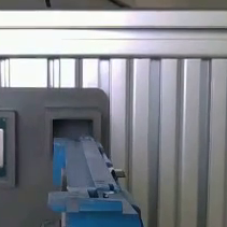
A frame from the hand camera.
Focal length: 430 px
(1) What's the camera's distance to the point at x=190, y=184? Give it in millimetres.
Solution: Approx. 352 millimetres
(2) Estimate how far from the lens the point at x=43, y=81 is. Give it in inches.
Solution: Approx. 13.0 inches
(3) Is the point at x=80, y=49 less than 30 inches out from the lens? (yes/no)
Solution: Yes
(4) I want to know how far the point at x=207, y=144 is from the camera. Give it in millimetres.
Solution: Approx. 352 millimetres
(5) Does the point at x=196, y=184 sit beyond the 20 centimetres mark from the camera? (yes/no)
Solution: Yes
